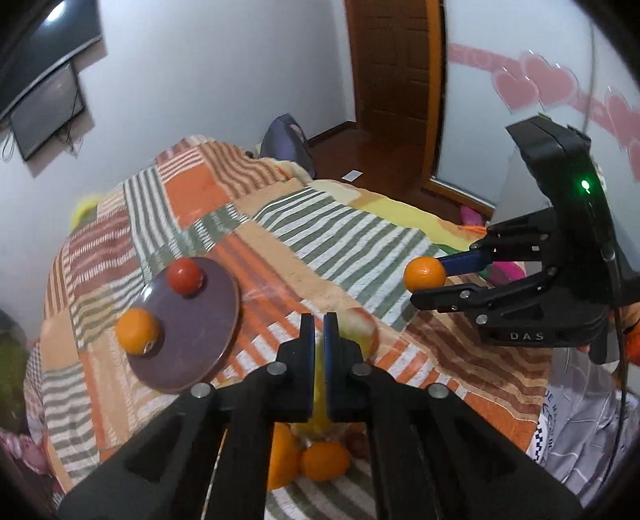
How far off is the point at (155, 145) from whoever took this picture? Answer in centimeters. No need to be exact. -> Looks like 94 centimeters.
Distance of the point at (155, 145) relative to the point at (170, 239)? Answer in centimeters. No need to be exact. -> Close to 94 centimeters.
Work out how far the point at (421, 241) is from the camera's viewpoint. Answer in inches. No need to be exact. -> The depth is 11 inches.
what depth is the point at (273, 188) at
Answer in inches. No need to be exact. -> Estimated at 19 inches.
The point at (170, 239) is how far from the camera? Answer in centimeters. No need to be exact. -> 40 centimeters or so.
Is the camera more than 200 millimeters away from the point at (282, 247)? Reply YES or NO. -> YES
